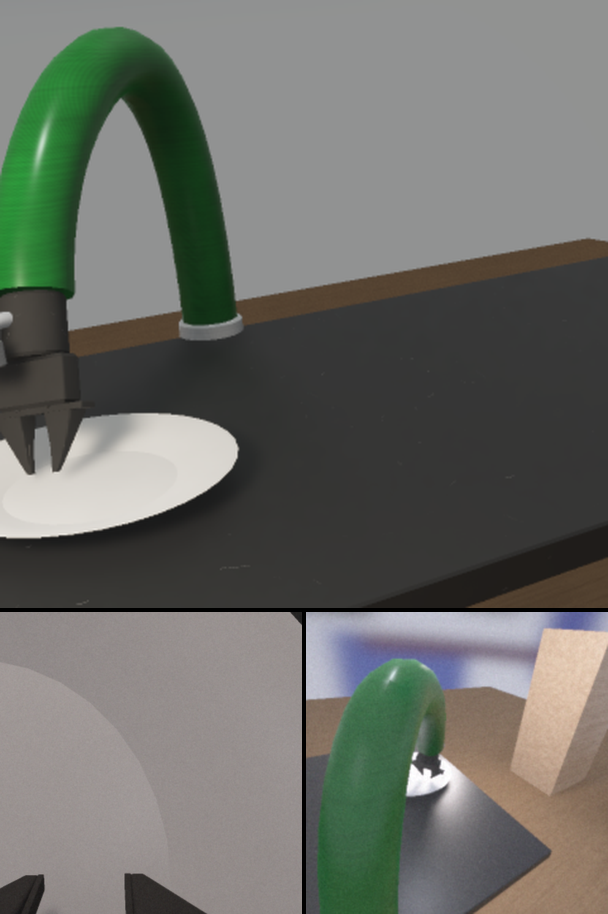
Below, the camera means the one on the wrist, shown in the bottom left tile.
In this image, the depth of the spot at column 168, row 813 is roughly 104 mm.
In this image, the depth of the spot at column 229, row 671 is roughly 97 mm.
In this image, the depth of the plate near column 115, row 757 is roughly 108 mm.
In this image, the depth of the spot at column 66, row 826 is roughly 107 mm.
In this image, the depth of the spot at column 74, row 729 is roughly 111 mm.
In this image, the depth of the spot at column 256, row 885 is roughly 93 mm.
